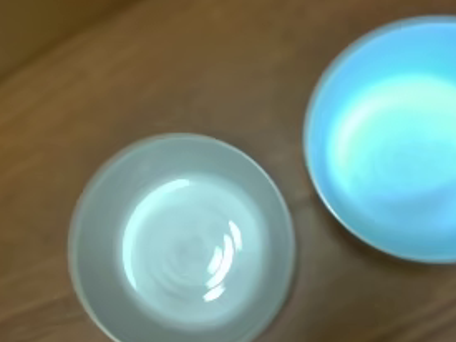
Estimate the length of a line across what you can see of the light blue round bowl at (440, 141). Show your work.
Physical size ≈ 12.7 cm
Edges: (439, 17), (439, 261)
Apparent size = 261 − 17 = 244 px
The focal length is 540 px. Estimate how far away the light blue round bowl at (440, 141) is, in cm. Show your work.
Depth = focal length × physical size / apparent size = 540 × 12.7 / 244 = 28.1 cm
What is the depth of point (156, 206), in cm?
33.4
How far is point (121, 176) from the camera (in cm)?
31.2
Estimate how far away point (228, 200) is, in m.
0.326
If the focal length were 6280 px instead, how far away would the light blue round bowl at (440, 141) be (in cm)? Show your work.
Depth = focal length × physical size / apparent size = 6280 × 12.7 / 244 = 326.9 cm
